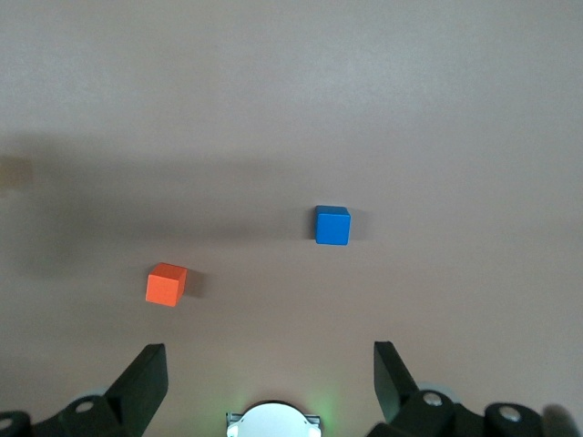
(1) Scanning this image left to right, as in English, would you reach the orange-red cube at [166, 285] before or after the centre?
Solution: before
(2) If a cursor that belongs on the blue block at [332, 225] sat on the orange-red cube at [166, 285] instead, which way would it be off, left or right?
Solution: left
